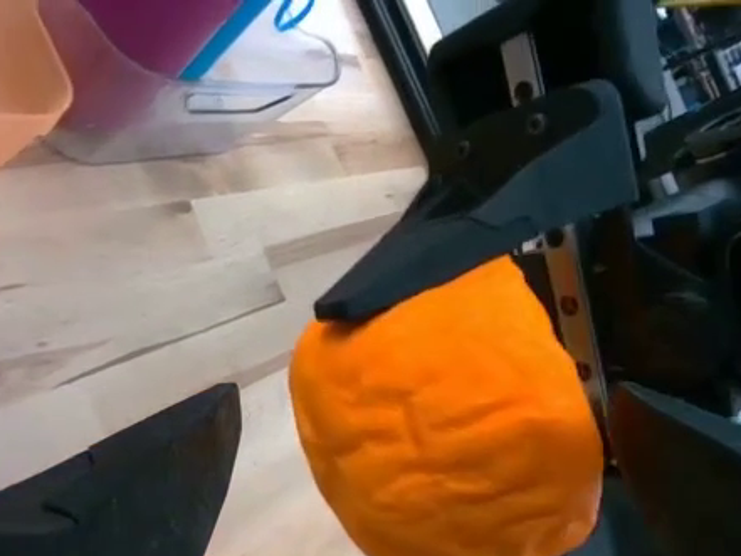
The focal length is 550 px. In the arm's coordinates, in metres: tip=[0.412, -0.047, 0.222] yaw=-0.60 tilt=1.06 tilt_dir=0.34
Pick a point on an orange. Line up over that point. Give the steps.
Orange: at (444, 419)
Spot straight below the gripper: (429, 402)
Error right in the image: about -0.007 m (measured parallel to the ground, though from here the point appears right of the landing spot)
Error up in the image: about -0.006 m
Image right, in the arm's axes = (cos(yaw), sin(yaw)) = (cos(-0.60), sin(-0.60)) = (0.825, -0.565)
Image up, in the arm's axes = (-sin(yaw), cos(yaw)) = (0.565, 0.825)
Move = error right * image right + error up * image up = -0.007 * (0.825, -0.565) + (-0.006) * (0.565, 0.825) = (-0.009, -0.001) m
Target = tip + move = (0.412, -0.047) + (-0.009, -0.001) = (0.403, -0.048) m
Length of the move = sqrt((-0.009)^2 + (-0.001)^2) = 0.009 m
Lined up already (within 0.02 m)? 0.009 < 0.02, so yes
